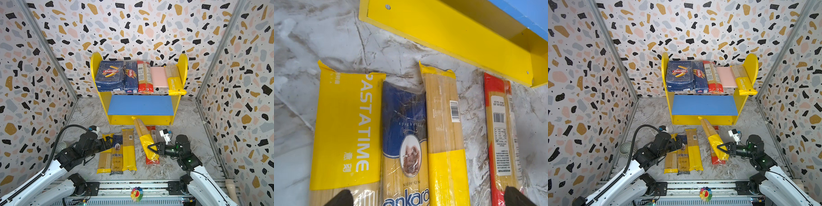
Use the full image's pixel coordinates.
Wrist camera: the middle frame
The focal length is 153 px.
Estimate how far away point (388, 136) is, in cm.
21.3
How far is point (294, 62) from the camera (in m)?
0.204
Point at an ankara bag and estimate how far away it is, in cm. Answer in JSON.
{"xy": [403, 147], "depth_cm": 22.0}
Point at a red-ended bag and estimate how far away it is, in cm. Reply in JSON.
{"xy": [501, 137], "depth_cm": 33.5}
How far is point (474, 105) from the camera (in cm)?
34.9
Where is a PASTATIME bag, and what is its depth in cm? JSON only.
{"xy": [347, 130], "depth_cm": 19.5}
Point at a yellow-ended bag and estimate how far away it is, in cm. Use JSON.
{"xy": [444, 147], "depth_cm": 25.8}
